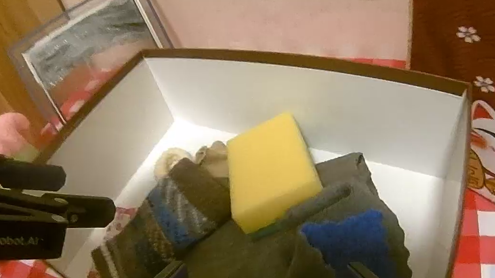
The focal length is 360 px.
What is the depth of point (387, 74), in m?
0.265
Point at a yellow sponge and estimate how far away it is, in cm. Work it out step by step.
Pixel: (273, 174)
Edge pixels: (230, 191), (308, 153)
Apparent size = √((308 − 230)² + (191 − 153)²) = 87 px
Actual size ≈ 7.1 cm
Distance = focal length × actual size ÷ apparent size = 360 × 7.1 ÷ 87 = 29.4 cm
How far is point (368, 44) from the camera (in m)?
0.462
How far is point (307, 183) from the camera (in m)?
0.261
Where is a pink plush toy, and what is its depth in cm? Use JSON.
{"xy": [0, 136], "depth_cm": 35.4}
